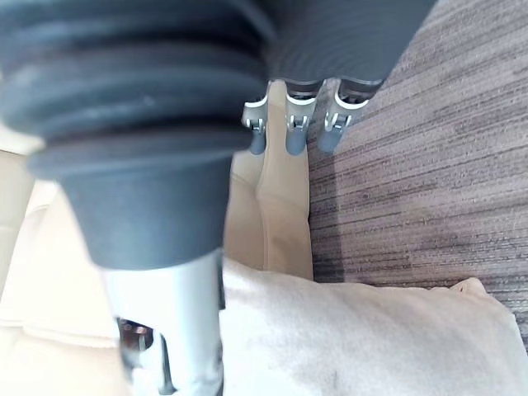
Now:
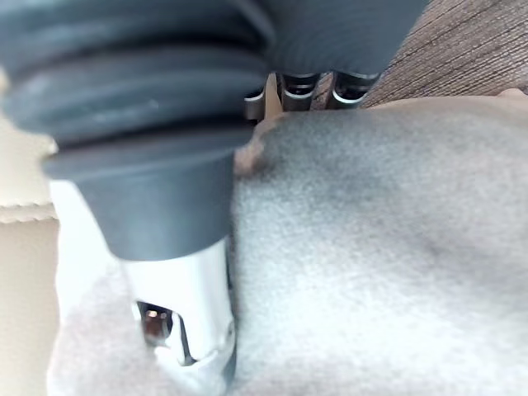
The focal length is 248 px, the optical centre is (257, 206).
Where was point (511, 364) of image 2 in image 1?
out of view
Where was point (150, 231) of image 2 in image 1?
moved
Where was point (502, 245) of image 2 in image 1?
out of view
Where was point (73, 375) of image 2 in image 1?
out of view
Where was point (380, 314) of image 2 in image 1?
out of view
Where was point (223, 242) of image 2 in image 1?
on the gripper
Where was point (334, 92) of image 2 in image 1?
on the gripper
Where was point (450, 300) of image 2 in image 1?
out of view
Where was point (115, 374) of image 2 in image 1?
out of view
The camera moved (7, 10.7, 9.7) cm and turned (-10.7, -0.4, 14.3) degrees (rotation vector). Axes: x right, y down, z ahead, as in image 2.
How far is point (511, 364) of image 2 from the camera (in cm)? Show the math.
In image 1: out of view, so can't triangulate
Depth by eye: about 6.9 cm
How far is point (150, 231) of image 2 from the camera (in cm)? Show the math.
In image 1: it moved, so can't triangulate
Depth by eye: about 6.5 cm
